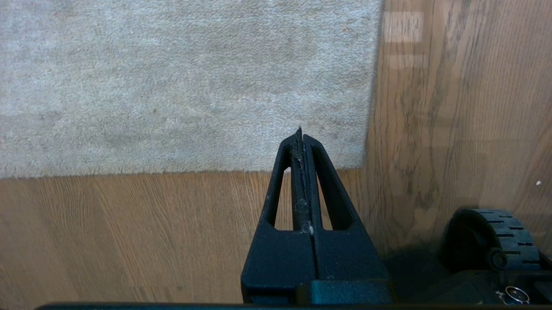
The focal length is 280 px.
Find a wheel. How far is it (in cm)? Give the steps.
Location: (487, 233)
Edges: (443, 241), (533, 239)
Span in the image = sqrt((533 - 443)^2 + (241 - 239)^2) = 90 px
Actual span ≈ 14.8 cm
Distance from the camera = focal length * actual span / span in the image = 280 * 14.8 / 90 = 46.0 cm
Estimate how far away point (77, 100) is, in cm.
44.9
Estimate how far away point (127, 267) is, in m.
0.605
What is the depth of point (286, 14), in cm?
38.7
